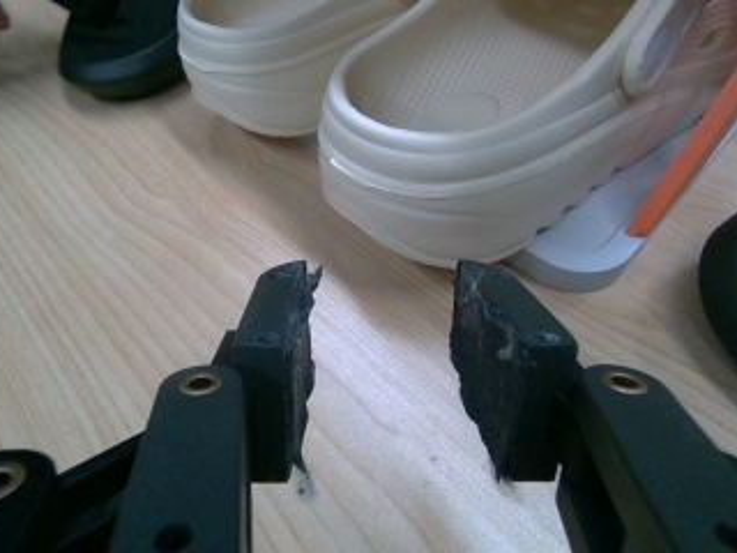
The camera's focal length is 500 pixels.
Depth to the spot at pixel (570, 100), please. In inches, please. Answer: 6.0
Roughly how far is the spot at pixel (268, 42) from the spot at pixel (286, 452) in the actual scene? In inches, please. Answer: 6.6
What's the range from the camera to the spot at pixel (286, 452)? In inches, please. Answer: 3.0
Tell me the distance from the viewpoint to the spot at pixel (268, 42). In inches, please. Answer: 7.6
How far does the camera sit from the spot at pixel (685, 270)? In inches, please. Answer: 7.5
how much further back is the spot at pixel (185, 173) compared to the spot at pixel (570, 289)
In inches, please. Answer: 2.2
